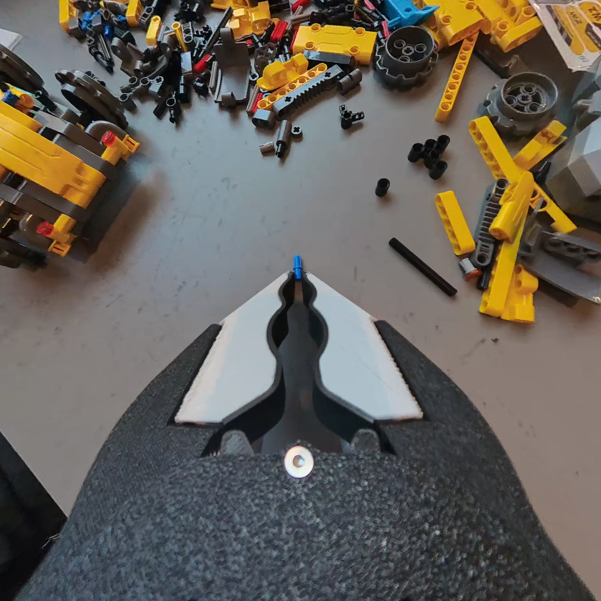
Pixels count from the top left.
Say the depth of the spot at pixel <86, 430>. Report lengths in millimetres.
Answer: 148 millimeters
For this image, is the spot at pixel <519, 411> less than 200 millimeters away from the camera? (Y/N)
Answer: Y
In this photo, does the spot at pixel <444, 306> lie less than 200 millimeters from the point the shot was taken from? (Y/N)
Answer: Y
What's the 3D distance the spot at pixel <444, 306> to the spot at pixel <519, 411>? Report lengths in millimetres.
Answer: 63 millimeters
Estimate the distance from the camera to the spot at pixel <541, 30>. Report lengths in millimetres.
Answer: 170 millimeters
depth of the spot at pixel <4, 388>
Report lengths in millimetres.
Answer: 158 millimeters
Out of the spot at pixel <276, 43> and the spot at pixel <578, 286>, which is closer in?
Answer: the spot at pixel <578, 286>
